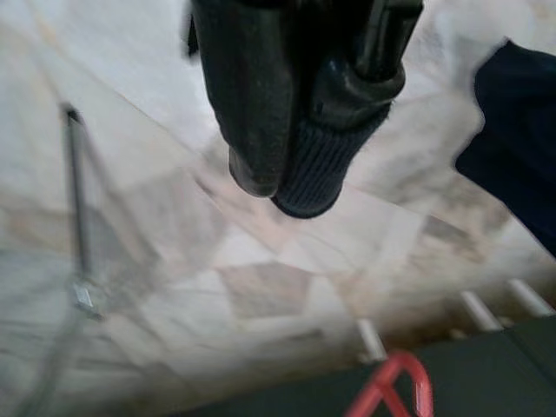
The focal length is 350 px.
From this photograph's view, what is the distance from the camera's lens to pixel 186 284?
1.002 meters

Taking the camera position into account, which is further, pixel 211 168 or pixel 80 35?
pixel 211 168

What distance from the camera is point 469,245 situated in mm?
1122

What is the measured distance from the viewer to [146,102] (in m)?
0.709

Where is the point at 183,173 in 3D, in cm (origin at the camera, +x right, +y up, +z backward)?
(-22.1, 9.3, -81.4)

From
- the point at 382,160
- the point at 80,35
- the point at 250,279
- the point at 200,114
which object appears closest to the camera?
the point at 80,35

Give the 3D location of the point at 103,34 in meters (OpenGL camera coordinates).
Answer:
(-0.316, 0.324, -0.628)

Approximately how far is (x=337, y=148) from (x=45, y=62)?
0.769m

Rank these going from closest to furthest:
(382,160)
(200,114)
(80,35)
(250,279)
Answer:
(80,35)
(200,114)
(382,160)
(250,279)

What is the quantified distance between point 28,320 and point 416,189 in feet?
3.745

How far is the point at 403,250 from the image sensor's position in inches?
42.58

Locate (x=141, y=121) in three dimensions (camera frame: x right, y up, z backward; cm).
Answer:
(-28.8, 19.3, -73.1)

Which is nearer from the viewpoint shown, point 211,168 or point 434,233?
point 211,168

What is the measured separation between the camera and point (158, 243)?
90.8 cm

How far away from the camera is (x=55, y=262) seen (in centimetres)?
89.2

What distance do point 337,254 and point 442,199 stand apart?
33.7cm

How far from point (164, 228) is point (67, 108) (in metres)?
0.344

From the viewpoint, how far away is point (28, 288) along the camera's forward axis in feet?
3.012

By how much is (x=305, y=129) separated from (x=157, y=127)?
2.451 feet

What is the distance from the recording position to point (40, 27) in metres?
0.609

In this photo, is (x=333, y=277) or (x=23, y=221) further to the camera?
(x=333, y=277)

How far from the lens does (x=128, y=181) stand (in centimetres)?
80.5

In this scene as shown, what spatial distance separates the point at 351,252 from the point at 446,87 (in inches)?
19.88
